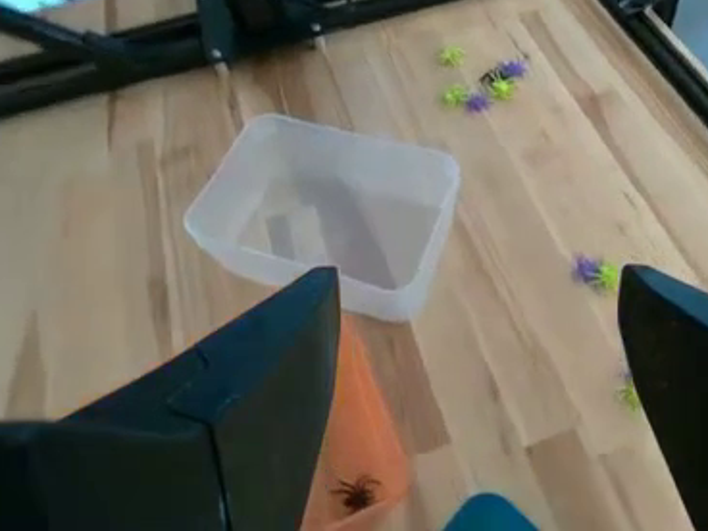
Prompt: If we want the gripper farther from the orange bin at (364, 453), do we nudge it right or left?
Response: right

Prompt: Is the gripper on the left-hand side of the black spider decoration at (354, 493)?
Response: No.

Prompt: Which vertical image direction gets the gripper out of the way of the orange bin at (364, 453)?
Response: up

